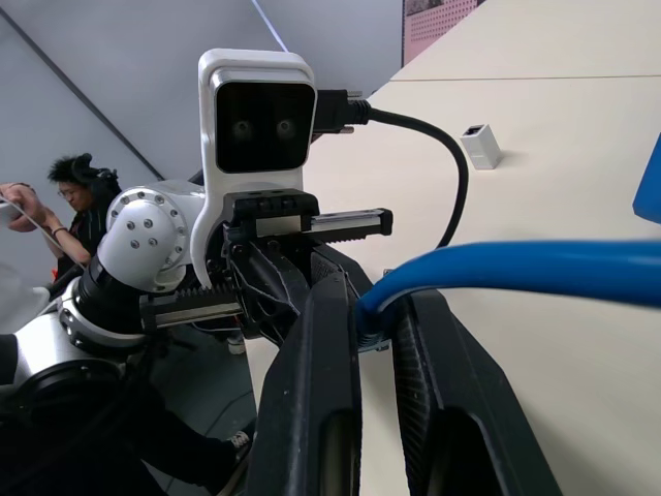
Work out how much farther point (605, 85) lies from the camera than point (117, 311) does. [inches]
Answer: Point (605, 85) is 2.6 inches farther back.
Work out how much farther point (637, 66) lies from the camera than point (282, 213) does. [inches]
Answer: Point (637, 66) is 6.0 inches farther back.
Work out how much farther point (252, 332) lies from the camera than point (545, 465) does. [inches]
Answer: Point (252, 332) is 4.4 inches farther back.
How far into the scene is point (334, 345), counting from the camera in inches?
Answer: I'd estimate 2.7 inches.
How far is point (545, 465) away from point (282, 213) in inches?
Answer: roughly 4.9 inches
